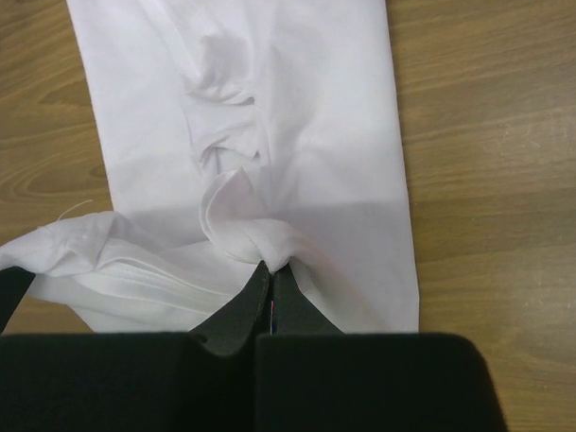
When the surface at (489,88) and the surface at (122,123) are compared by distance to the camera, the closer is the surface at (489,88).
Along the camera's viewing axis, the surface at (514,98) is 0.196 m out.
In this image, the depth of the surface at (25,17) is roughly 0.338 m.
Measured point to point, the surface at (170,197) and the surface at (489,88) are 0.232 m apart.
Along the camera's viewing axis, the surface at (445,49) is 0.206 m out.
The surface at (170,197) sits 0.298 m from the camera.
Seen from the camera, the surface at (148,164) lies at a depth of 0.303 m.
